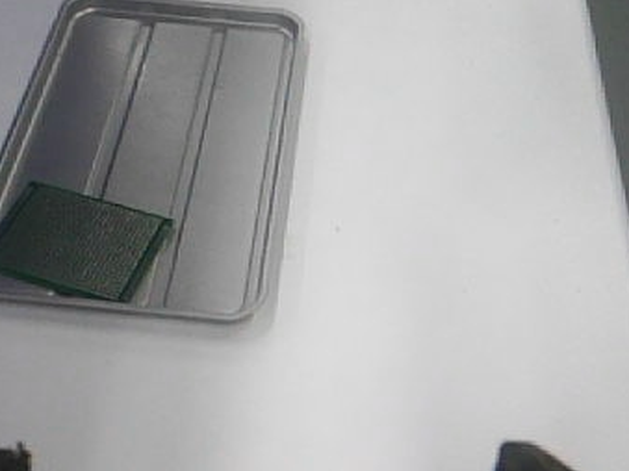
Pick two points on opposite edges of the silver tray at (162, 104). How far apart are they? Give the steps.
Actual size ≈ 14.8 cm
Opposite edges: (6, 141), (288, 170)
Size in the image = √((288 − 6)² + (170 − 141)²) = 283 px
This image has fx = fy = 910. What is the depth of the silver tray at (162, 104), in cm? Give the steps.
Depth = focal length × actual size ÷ size in the image = 910 × 14.8 ÷ 283 = 47.6 cm
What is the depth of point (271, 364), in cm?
40.6
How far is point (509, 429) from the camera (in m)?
0.388
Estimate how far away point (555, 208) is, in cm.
46.7
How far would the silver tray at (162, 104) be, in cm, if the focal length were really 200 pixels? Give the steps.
Depth = focal length × actual size ÷ size in the image = 200 × 14.8 ÷ 283 = 10.5 cm
